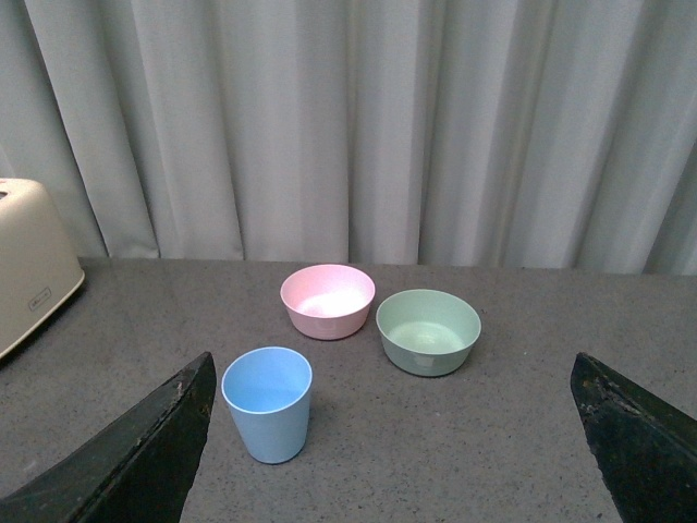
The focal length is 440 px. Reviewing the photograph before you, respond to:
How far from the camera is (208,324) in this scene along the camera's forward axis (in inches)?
22.35

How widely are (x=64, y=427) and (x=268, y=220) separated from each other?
1.240 ft

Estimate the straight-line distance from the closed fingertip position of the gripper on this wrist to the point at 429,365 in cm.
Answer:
38.3

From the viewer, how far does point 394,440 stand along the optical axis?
412mm

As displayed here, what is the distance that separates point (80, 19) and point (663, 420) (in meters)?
0.666

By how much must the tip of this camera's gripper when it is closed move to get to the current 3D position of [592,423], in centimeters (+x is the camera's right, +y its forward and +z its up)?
(4.4, -0.9, -1.1)

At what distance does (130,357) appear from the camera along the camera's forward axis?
0.514 m

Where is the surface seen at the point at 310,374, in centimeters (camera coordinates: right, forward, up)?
(-3.3, 37.3, -9.2)

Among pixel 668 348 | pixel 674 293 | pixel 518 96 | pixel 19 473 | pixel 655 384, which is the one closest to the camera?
pixel 19 473

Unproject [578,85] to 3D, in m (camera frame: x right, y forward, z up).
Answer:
(0.305, 0.571, 0.241)

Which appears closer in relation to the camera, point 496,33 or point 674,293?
point 496,33

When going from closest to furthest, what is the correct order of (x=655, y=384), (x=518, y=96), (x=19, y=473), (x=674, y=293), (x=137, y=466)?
(x=137, y=466)
(x=19, y=473)
(x=655, y=384)
(x=518, y=96)
(x=674, y=293)

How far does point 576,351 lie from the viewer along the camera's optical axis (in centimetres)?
52.0

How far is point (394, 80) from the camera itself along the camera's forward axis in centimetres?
55.8

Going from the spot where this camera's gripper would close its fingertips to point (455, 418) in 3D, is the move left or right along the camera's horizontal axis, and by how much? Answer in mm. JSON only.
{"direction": "right", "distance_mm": 99}

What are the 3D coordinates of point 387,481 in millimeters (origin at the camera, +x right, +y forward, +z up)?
(33, 376, -186)

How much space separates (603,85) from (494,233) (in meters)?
0.254

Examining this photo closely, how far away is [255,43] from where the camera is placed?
54.3cm

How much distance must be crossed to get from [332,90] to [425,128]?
0.136 m

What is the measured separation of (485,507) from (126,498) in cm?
36.2

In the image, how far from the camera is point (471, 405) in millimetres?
447

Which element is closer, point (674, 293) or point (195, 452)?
point (195, 452)

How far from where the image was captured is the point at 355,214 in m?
0.688

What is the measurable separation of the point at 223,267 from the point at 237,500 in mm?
399

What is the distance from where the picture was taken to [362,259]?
726 millimetres

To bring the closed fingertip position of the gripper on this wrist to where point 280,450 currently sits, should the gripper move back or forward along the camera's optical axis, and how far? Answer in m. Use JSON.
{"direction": "forward", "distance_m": 0.276}

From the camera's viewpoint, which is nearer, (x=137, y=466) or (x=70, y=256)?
(x=137, y=466)
